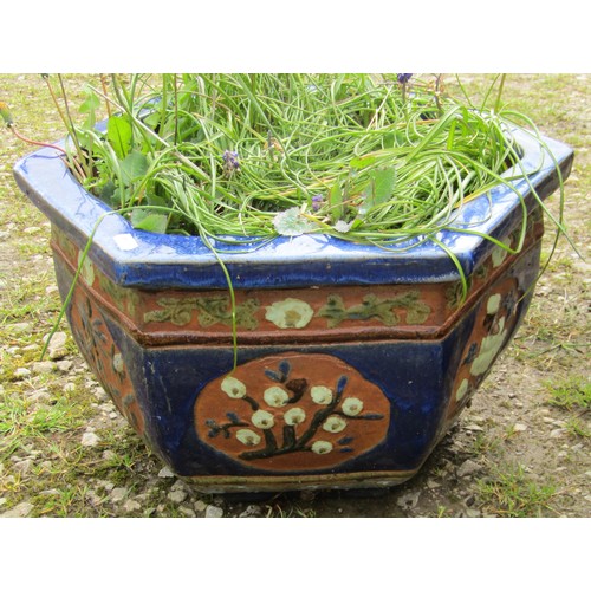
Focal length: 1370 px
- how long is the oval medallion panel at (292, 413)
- 0.17m.
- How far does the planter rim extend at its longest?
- 0.43m.
